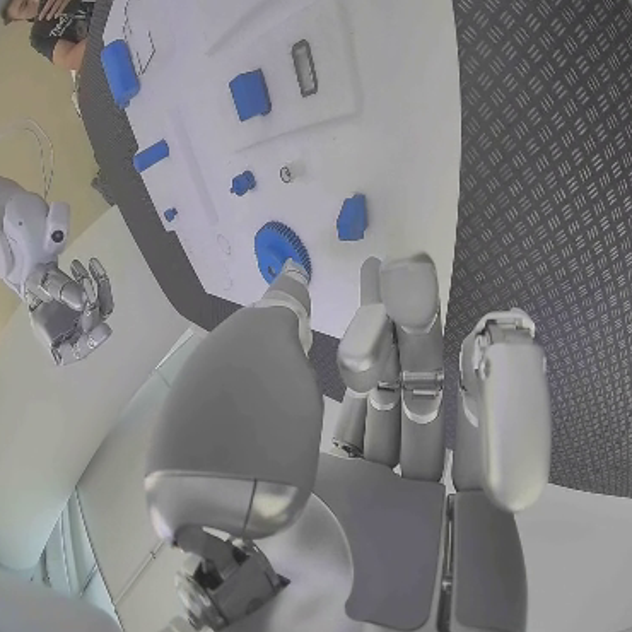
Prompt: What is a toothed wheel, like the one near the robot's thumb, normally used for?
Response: It meshes with other toothed parts to pass on turning motion and force in a machine.

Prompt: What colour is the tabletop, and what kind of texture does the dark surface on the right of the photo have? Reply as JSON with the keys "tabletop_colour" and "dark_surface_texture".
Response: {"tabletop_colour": "white", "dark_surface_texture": "raised tread pattern"}

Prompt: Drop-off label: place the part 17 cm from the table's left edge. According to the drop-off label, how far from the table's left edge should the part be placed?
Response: 17 cm

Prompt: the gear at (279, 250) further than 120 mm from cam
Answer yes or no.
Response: yes

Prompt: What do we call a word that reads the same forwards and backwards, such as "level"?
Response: A word that reads the same in both directions is called a palindrome.

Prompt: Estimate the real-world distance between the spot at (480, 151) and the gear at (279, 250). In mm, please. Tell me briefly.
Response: They're about 165 mm apart.

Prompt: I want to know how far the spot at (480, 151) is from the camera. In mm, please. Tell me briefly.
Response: Roughly 87 mm from the viewpoint.

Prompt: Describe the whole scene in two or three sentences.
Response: A grey robotic hand reaches towards a white table where several blue parts of different shapes are spread out. Another robotic hand is visible on the left, and part of a person in a dark shirt can be seen in the top left corner. A dark, patterned surface runs down the right side.

